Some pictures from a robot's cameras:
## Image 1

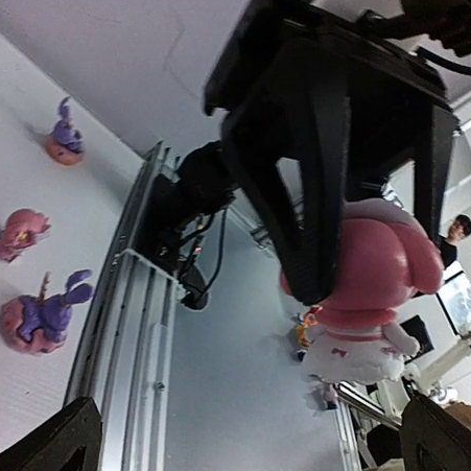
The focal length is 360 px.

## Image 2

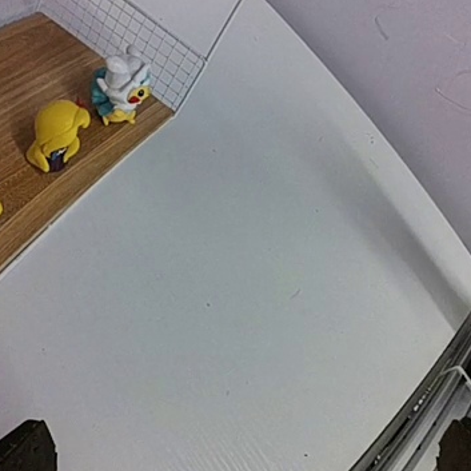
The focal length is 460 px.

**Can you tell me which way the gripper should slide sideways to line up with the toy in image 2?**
left

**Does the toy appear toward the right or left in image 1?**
left

